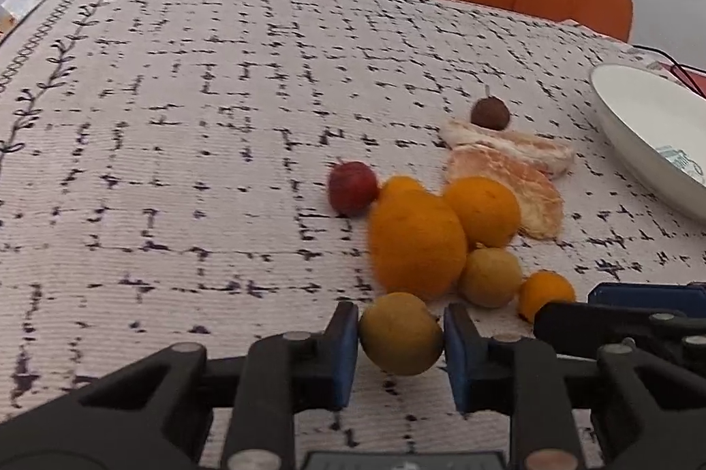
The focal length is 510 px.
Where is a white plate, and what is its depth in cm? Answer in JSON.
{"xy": [690, 154], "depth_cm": 39.1}
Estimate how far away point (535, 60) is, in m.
0.461
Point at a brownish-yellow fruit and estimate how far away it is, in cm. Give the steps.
Pixel: (399, 332)
Opposite edges: (376, 300), (424, 371)
Size in the image = √((424 - 376)² + (371 - 300)²) = 86 px
Actual size ≈ 2.6 cm
Depth = focal length × actual size / size in the image = 510 × 2.6 / 86 = 15.4 cm
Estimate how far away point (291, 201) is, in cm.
23.2
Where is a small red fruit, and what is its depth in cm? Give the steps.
Pixel: (354, 184)
Opposite edges: (353, 161), (353, 215)
Size in the image = 215 - 161 = 54 px
Actual size ≈ 2.4 cm
Depth = focal length × actual size / size in the image = 510 × 2.4 / 54 = 22.7 cm
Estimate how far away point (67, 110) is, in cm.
23.6
